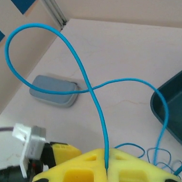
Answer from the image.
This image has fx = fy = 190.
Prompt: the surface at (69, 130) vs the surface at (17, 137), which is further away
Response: The surface at (69, 130).

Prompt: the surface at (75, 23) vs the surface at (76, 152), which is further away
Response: The surface at (75, 23).

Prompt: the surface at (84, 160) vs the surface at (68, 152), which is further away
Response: The surface at (68, 152).

